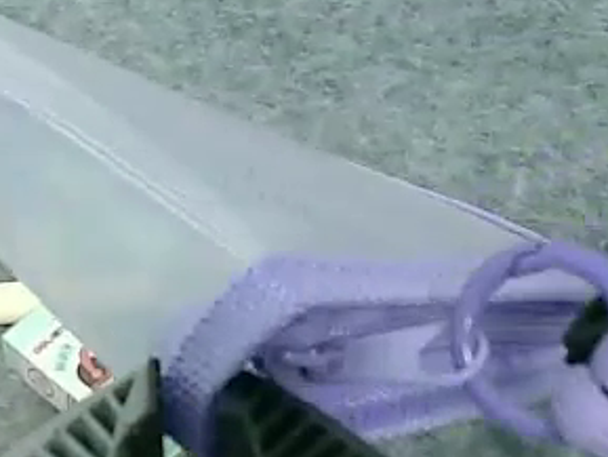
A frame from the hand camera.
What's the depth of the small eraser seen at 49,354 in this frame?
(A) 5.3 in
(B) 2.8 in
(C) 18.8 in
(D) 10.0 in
D

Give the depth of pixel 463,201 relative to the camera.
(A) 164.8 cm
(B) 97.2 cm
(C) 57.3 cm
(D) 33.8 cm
D

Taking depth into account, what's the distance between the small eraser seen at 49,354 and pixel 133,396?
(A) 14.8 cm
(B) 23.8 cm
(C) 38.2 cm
A

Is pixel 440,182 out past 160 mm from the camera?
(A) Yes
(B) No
A

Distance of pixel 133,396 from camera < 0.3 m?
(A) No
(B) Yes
B

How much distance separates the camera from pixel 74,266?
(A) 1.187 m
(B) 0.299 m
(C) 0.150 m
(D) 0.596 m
C

